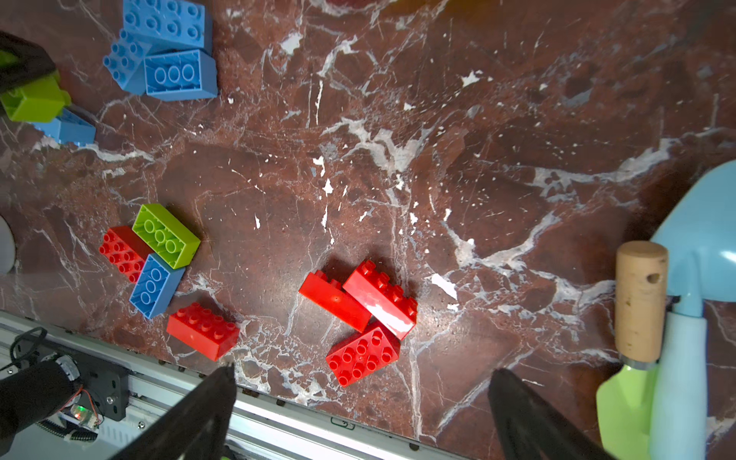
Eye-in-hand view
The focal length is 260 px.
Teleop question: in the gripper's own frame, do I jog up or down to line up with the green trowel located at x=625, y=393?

The gripper should go down.

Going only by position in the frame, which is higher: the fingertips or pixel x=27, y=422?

In the frame, the fingertips appear higher than pixel x=27, y=422.

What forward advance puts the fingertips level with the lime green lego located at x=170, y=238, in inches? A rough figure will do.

7 in in the pointing direction.

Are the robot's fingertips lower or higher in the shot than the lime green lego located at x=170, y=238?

The robot's fingertips are lower in the shot.

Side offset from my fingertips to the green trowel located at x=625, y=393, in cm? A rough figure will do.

From here, 21 cm to the right.

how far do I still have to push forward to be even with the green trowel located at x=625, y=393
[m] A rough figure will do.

Roughly 0.06 m ahead of the tips.

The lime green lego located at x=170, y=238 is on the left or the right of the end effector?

Should be left.

